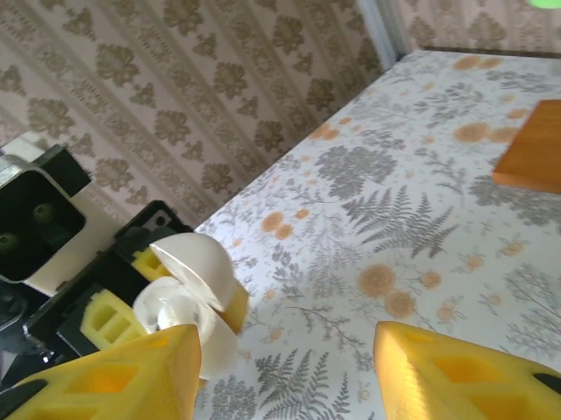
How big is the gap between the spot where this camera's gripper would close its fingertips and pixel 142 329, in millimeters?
76

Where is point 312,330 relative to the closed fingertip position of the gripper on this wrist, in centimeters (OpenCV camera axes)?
(3.1, 9.7, 28.1)

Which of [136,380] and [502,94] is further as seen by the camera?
[502,94]

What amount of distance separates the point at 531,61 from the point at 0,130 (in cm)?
81.0

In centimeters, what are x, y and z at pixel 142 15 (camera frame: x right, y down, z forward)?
(-23.0, -31.8, 55.3)

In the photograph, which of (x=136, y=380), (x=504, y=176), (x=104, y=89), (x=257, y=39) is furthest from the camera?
(x=257, y=39)

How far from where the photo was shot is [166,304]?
0.12m

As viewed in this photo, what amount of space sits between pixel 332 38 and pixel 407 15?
0.15 metres

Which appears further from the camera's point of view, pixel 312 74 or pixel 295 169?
pixel 312 74

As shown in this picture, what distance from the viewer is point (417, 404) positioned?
2.61 inches

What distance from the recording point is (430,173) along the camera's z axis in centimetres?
43.4

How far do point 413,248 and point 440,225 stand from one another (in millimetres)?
40

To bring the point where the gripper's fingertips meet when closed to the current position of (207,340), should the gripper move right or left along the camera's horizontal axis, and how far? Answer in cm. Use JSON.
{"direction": "left", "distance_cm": 2.6}

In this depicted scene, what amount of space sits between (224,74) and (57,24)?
26.8cm

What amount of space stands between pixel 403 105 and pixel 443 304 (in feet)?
1.20

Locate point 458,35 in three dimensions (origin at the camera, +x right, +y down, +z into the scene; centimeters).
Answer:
(30.2, -30.2, 58.5)

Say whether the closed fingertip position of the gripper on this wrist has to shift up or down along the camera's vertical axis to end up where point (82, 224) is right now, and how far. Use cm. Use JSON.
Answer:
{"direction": "up", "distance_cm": 2.8}

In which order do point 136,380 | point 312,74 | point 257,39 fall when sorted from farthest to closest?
point 312,74
point 257,39
point 136,380

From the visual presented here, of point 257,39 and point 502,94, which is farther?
point 257,39

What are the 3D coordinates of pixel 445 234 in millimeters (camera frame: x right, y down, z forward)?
(175, 27, 366)

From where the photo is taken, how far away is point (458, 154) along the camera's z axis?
43.1 centimetres

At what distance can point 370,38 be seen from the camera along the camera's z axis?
2.366ft

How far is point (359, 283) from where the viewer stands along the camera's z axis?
382 millimetres

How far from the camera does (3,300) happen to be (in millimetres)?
252

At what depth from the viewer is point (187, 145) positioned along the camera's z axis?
0.67 metres

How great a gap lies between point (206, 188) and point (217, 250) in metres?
0.62

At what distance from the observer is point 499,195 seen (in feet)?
1.19
